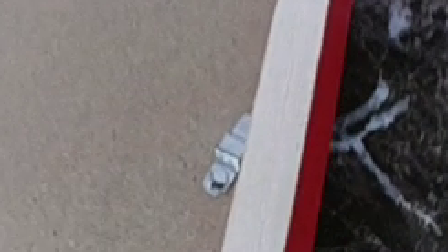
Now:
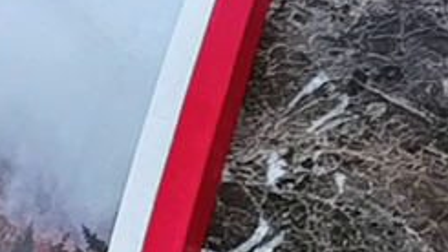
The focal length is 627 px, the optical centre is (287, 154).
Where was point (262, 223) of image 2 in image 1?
[381, 85]
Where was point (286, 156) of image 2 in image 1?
[412, 3]
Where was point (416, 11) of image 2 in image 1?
out of view
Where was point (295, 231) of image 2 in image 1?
[422, 97]
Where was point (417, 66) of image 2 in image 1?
out of view
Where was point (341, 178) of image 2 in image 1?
out of view
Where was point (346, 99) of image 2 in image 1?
out of view
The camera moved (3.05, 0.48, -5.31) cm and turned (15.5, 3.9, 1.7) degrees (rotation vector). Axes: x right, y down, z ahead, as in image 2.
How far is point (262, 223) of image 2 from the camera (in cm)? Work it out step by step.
Same point in image 1: (381, 85)
Lens distortion: small
With the camera's turn undone = (381, 85) rotated by (-15.5, -3.9, -1.7) degrees = (338, 254)
Disparity in x = 338 − 262 = 76 px
Pixels from centre = 338 − 287 = 51 px
Depth = (focal length × move right − pixels from centre × move ahead) / disparity = (627 × 3.05 − 51 × (-5.31)) / 76 = (1912.35 − (-270.81)) / 76 = 2183.16 / 76 = 28.7 cm
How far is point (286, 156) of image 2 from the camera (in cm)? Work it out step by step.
Same point in image 1: (412, 3)
Lens distortion: too large to triangulate
Depth by eye ≈ 28.7 cm
